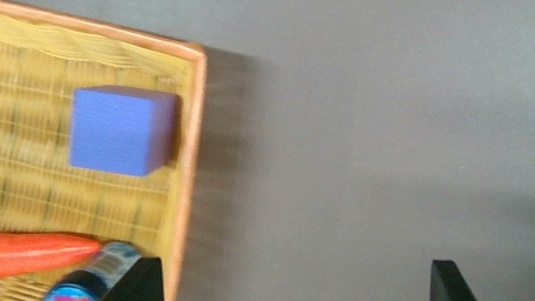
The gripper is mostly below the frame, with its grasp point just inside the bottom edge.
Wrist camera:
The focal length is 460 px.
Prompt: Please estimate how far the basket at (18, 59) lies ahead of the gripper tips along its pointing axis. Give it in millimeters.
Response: 247 mm.

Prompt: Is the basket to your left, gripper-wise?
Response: Yes.

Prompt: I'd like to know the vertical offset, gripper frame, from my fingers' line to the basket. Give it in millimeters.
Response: Up: 90 mm.

